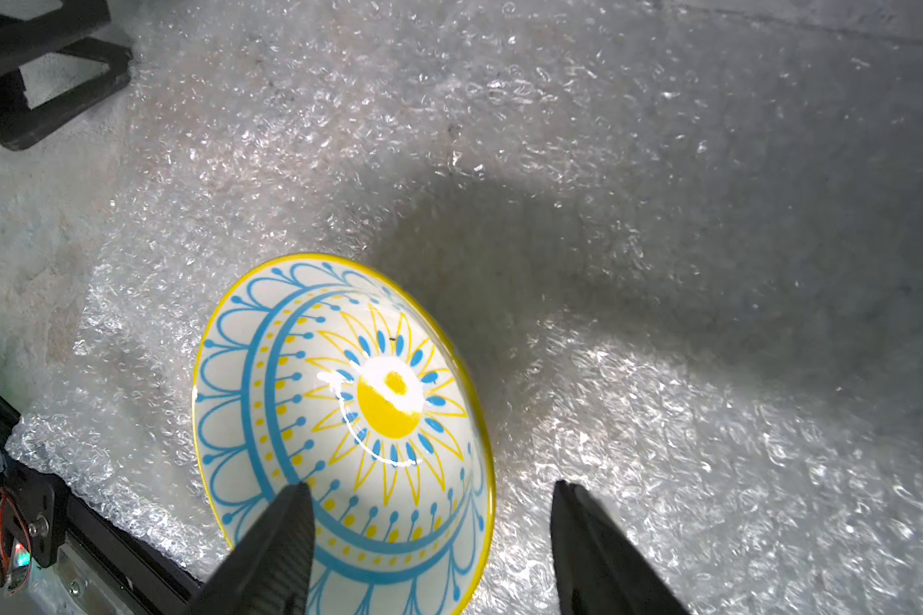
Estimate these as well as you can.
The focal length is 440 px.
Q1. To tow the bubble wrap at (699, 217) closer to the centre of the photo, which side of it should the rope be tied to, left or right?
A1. left

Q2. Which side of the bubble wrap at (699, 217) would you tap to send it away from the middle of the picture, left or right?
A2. left

